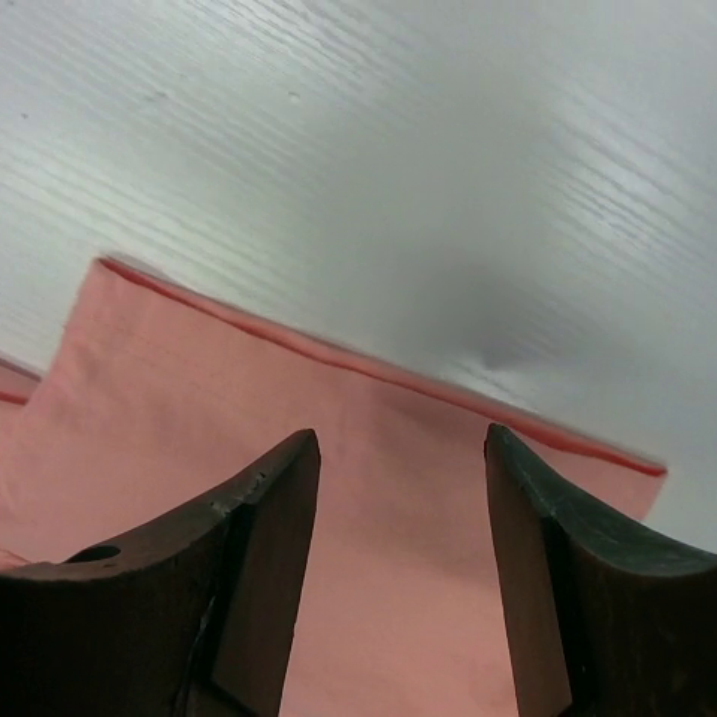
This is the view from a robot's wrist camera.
* **distance, fingertips to the pink cloth at (169, 387):** 3.2 inches
